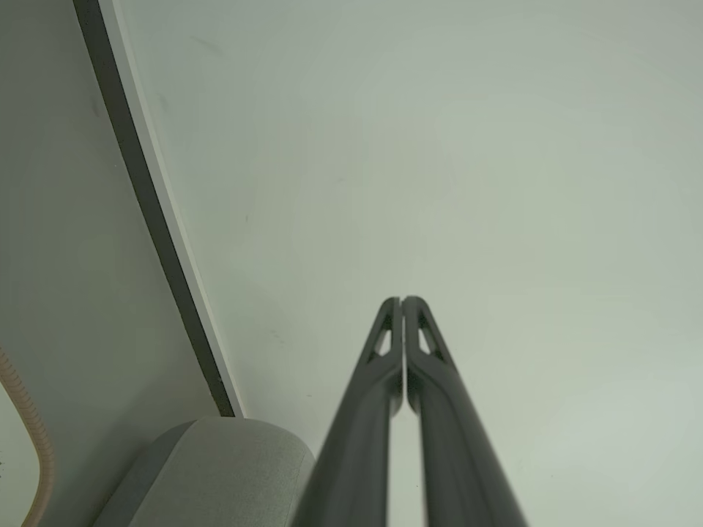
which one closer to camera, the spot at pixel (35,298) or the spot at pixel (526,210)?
The spot at pixel (35,298)
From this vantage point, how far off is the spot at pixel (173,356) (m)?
0.824 m
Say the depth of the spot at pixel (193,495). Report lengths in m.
0.568 m
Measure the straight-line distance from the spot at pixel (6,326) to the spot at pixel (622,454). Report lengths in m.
1.357 m
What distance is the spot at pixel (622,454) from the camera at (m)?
0.885 m
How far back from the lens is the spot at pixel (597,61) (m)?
0.496 m
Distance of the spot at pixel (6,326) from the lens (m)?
0.491 m
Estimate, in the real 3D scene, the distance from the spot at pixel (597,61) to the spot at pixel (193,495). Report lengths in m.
0.917 m
